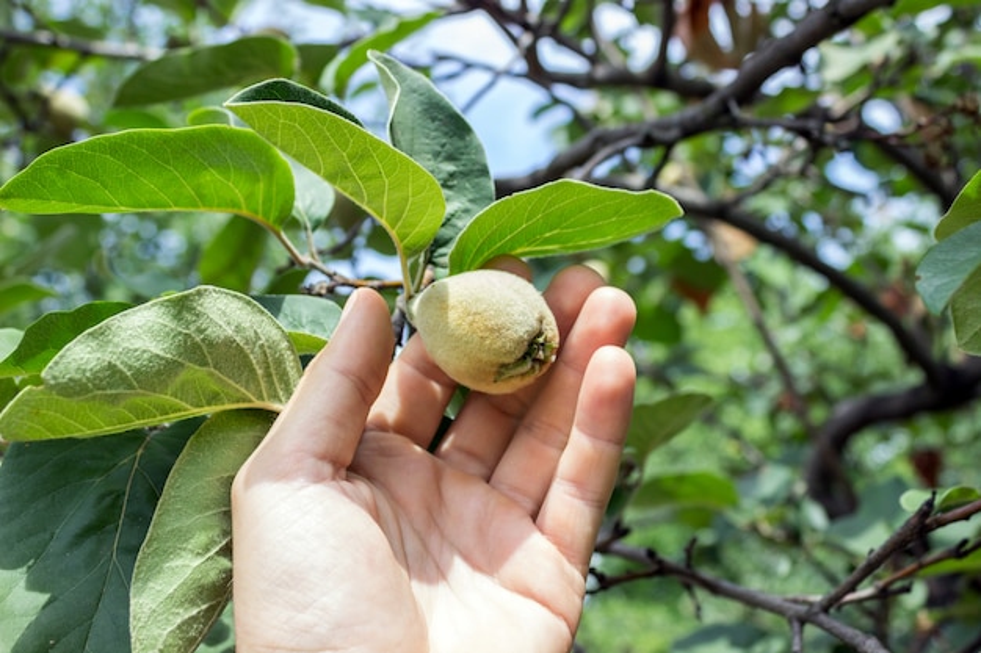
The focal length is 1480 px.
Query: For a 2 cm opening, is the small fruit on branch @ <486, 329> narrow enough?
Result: No.
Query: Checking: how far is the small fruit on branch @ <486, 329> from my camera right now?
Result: 38.1 cm.
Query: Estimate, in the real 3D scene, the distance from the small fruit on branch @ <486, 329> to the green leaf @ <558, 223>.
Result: 3.9 cm.
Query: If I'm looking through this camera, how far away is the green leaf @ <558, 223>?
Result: 40.0 cm.
